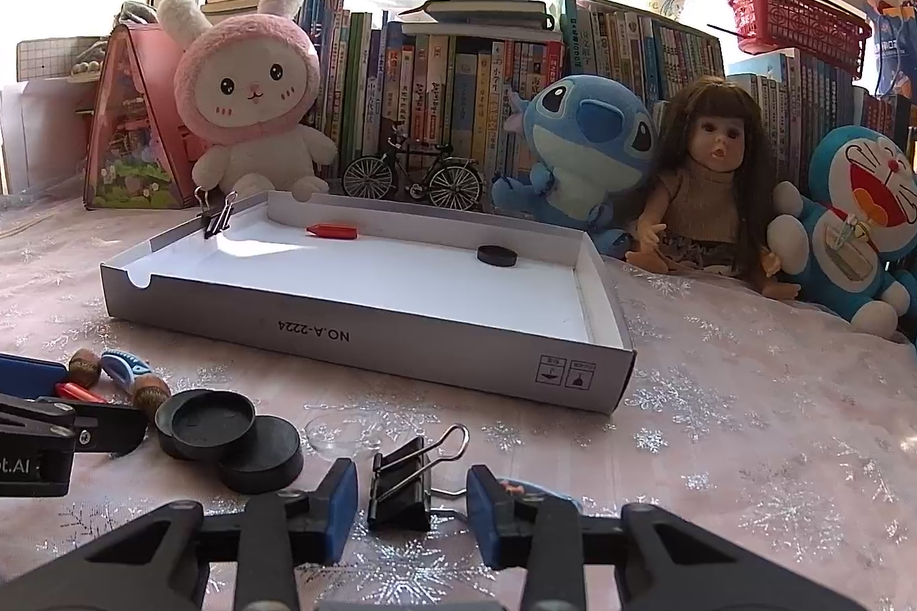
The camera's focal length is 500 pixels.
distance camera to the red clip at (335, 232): 42.0 cm.
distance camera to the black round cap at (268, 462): 16.4 cm.
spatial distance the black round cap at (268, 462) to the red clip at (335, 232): 29.4 cm.
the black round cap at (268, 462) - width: 2.3 cm.
